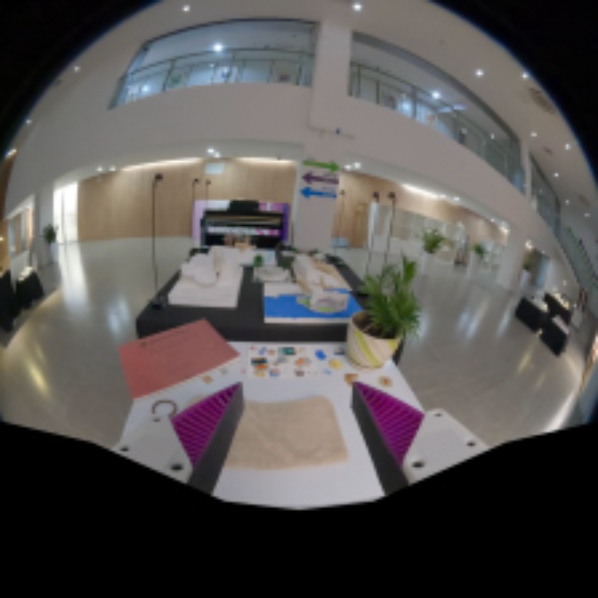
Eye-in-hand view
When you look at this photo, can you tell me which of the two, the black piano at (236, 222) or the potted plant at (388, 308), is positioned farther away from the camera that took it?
black piano
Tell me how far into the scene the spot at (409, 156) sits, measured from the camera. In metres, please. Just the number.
3.212
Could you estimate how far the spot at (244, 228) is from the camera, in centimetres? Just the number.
369.5
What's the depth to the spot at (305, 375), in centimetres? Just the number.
67.3
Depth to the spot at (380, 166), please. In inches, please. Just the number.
148.5
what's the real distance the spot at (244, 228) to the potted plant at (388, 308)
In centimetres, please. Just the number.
349.5
